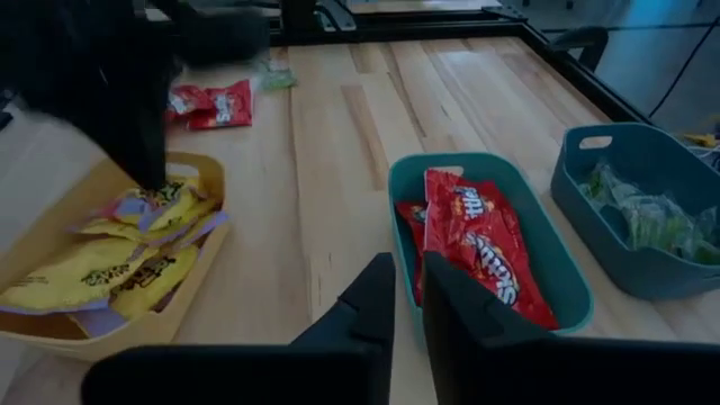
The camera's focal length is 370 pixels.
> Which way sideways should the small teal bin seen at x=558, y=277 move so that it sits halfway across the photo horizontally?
left
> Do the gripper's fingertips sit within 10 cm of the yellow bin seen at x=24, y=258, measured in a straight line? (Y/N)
N
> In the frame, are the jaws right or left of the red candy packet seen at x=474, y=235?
left
